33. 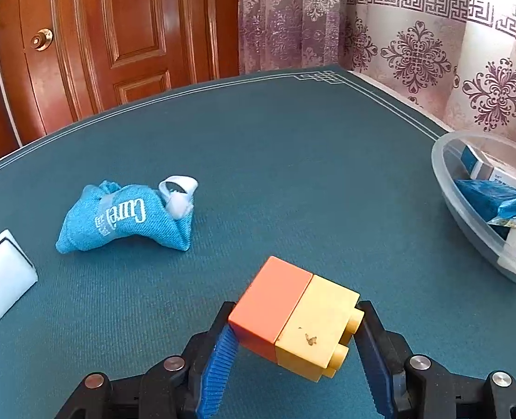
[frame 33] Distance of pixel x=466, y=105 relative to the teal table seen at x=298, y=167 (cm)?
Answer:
around 26.5 centimetres
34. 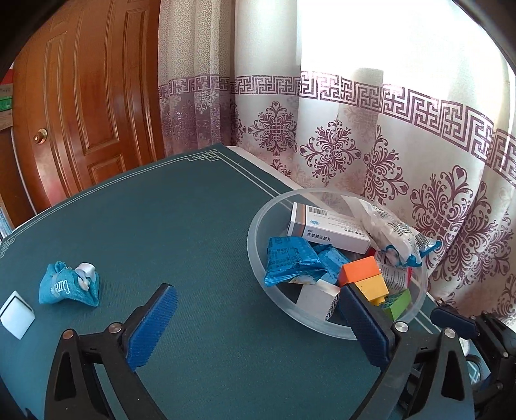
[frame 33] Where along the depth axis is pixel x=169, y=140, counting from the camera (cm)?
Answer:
around 31.3 centimetres
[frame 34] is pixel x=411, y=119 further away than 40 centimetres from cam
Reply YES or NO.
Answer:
NO
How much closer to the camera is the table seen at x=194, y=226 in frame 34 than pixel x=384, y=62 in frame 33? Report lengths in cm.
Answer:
16.8 centimetres
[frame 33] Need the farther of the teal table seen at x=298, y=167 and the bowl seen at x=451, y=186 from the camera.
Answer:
the teal table
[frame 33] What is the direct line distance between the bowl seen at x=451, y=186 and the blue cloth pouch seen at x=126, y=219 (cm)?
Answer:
around 22.7 centimetres
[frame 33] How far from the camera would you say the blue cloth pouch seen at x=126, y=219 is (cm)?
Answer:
around 16.8 centimetres
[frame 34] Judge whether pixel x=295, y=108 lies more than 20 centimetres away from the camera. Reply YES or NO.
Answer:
YES
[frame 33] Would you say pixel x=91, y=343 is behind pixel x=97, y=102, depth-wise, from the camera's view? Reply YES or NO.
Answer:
NO
